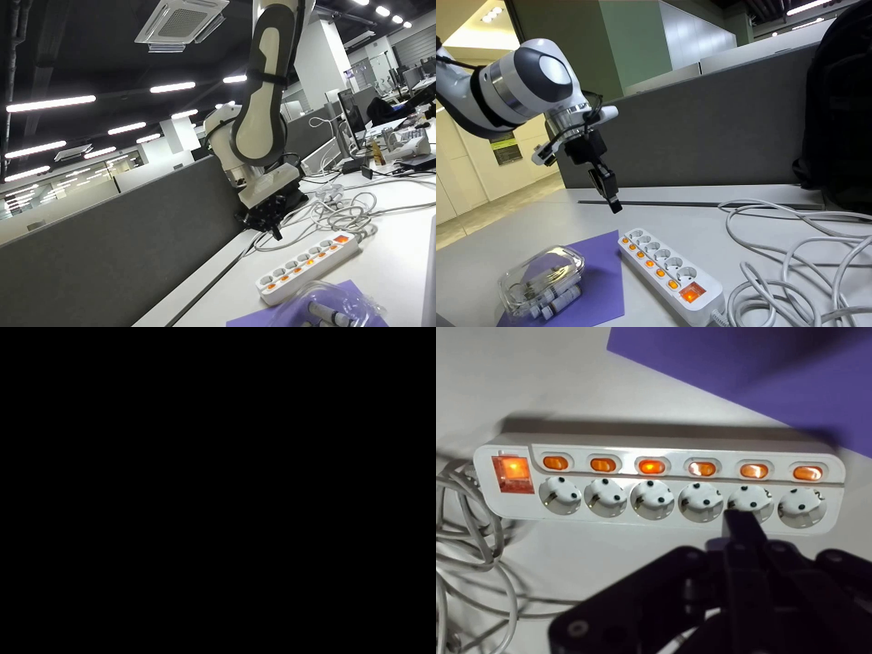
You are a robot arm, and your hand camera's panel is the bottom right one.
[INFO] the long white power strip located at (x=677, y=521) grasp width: 9.3 cm
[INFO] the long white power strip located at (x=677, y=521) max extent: 31.1 cm
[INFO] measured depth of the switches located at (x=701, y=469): 28.3 cm
